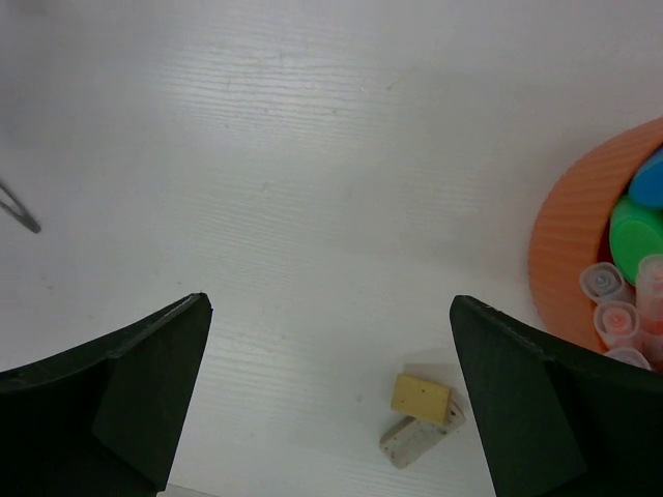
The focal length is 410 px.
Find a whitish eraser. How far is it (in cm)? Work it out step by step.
Pixel: (412, 437)
Edges: (411, 417), (432, 446)
Span in the image = √((432 - 411)² + (446 - 417)²) = 36 px
True span ≈ 2.2 cm
Depth = focal length · true span / span in the image = 410 · 2.2 / 36 = 25.1 cm
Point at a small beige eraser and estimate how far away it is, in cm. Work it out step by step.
Pixel: (422, 399)
Edges: (394, 392), (449, 406)
Span in the image = √((449 - 394)² + (406 - 392)²) = 57 px
True span ≈ 3.2 cm
Depth = focal length · true span / span in the image = 410 · 3.2 / 57 = 23.0 cm
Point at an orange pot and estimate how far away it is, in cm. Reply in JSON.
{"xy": [570, 233], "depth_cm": 17.3}
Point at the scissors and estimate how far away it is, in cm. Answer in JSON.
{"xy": [17, 209], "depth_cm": 28.0}
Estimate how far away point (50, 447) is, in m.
0.067
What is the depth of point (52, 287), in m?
0.282
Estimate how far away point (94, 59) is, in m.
0.267
